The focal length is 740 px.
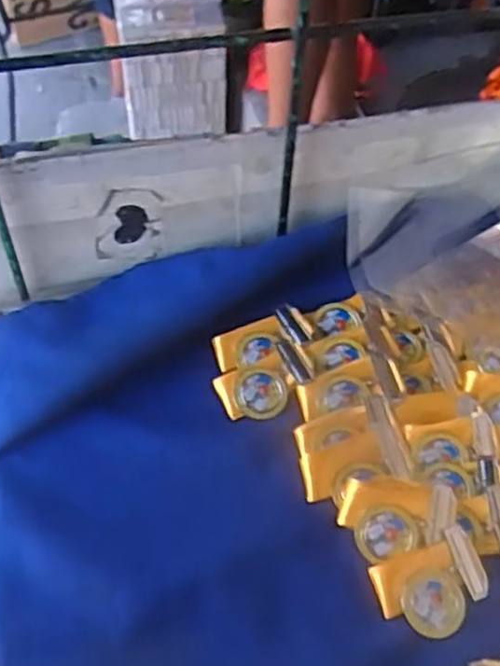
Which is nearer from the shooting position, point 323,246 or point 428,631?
point 428,631

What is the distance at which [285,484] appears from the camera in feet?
1.582

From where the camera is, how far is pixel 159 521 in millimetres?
466

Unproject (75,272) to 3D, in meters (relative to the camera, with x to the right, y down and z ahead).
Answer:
(-0.140, -0.047, 0.601)

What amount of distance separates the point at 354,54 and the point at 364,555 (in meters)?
1.280

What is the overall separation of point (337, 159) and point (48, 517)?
1.115ft

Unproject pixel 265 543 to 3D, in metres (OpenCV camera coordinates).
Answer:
(0.010, 0.133, 0.458)

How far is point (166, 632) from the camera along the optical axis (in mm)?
418

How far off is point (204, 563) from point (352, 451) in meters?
0.120

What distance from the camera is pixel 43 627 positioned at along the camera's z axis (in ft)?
1.380

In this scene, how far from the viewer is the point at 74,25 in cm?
240.4

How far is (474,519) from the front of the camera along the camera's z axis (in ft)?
1.515

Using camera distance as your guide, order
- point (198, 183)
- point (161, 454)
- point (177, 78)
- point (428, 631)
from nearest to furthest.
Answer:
point (428, 631) → point (161, 454) → point (198, 183) → point (177, 78)

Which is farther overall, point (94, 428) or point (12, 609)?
point (94, 428)

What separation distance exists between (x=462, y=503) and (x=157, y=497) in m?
0.196

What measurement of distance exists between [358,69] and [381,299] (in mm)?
1114

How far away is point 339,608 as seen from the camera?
43.2 centimetres

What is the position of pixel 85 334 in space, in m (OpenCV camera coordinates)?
(-0.117, 0.002, 0.534)

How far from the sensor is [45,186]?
1.783 ft

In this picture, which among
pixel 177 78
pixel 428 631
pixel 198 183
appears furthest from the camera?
pixel 177 78

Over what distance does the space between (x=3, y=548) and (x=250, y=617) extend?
15.7cm

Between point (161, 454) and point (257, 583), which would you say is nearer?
point (257, 583)

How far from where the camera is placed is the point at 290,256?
0.580 m
